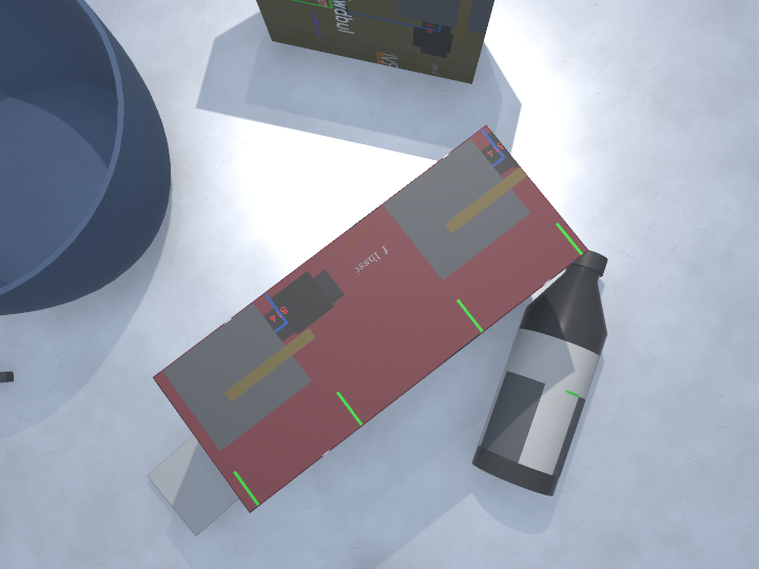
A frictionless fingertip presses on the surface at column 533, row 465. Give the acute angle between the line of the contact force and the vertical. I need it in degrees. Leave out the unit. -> 9
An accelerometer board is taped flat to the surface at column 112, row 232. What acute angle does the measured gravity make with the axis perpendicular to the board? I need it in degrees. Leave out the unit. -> 88
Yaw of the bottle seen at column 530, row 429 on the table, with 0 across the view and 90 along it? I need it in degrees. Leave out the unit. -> 70
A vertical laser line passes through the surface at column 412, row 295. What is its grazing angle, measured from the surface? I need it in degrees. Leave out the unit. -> 90
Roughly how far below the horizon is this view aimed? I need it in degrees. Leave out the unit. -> 83
